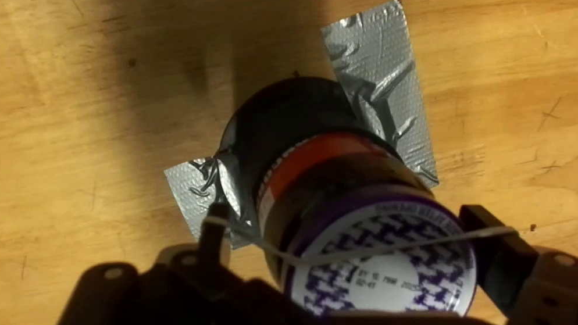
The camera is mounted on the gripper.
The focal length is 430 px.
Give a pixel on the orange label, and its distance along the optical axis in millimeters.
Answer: (323, 158), 176 mm
